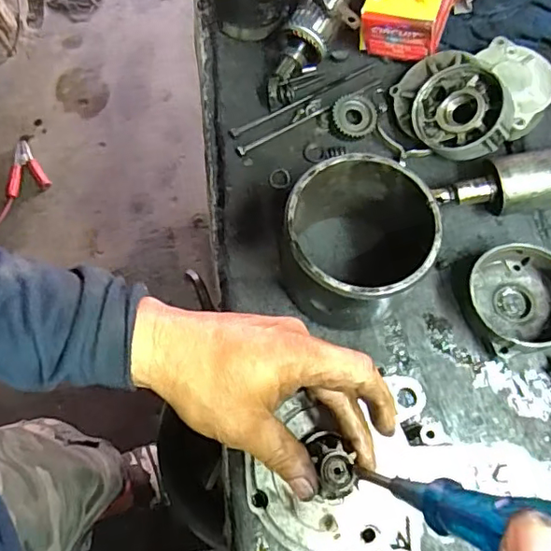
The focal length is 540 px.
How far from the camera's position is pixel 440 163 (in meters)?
0.520

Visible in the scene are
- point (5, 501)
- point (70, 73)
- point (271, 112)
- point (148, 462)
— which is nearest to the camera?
point (5, 501)

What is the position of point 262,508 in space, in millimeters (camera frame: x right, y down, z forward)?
(-11, 147, 383)

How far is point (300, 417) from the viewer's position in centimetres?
39.8

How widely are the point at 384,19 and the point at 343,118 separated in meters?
0.097

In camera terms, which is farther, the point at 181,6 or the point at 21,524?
the point at 181,6

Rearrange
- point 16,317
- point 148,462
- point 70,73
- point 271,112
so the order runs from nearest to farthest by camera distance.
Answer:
point 16,317, point 271,112, point 148,462, point 70,73

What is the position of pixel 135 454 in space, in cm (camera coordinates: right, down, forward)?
(-29.7, 35.9, 118.2)

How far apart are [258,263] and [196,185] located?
0.928 meters

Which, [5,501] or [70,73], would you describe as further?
[70,73]

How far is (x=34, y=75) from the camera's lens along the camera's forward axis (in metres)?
1.456

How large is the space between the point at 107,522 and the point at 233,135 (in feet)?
3.090

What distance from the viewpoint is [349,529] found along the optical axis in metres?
0.381

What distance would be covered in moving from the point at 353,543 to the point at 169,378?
6.40 inches

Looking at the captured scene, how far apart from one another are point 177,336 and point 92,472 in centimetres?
41.7

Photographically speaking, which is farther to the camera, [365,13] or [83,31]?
[83,31]

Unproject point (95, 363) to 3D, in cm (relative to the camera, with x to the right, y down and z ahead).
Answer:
(-10.9, 5.0, 32.9)

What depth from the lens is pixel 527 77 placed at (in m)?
0.486

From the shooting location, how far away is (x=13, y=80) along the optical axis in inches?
57.24

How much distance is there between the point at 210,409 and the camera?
32.9 centimetres

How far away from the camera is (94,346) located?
325 mm

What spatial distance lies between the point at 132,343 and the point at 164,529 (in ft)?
3.170

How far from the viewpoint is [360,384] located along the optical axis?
33.2 cm
